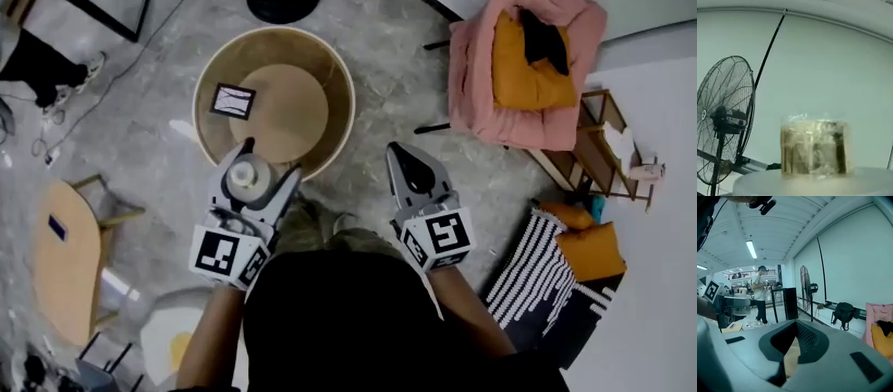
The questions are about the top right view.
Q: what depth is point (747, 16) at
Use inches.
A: Estimated at 74.5 inches.
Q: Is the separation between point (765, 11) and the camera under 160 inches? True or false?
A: true
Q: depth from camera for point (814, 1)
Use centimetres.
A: The depth is 154.5 centimetres.
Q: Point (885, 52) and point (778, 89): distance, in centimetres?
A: My estimate is 144.8 centimetres.
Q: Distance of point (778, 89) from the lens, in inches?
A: Roughly 62.8 inches.
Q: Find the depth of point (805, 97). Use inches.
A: Looks like 60.2 inches.
